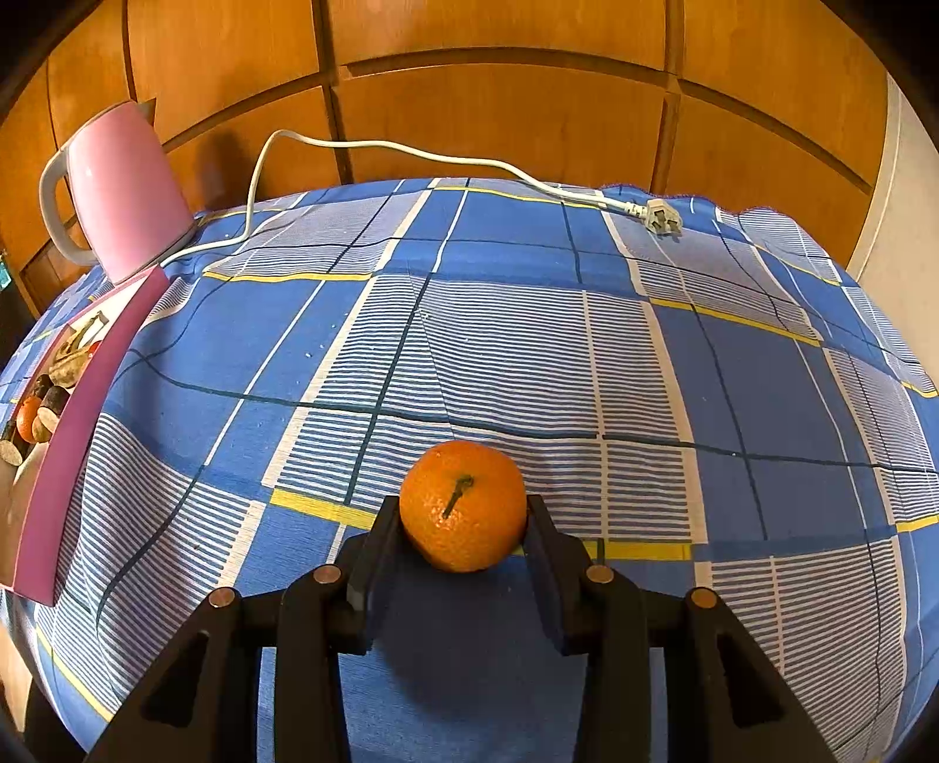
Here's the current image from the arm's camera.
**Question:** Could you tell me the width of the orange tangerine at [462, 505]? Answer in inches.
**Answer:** 1.5 inches.

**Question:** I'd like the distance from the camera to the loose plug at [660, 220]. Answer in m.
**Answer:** 0.251 metres.

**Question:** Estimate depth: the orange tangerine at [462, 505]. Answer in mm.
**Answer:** 96 millimetres.

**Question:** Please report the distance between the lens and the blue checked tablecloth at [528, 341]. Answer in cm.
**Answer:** 17.5 centimetres.

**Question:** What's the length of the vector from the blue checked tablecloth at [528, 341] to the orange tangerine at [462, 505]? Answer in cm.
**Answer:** 10.5 centimetres.

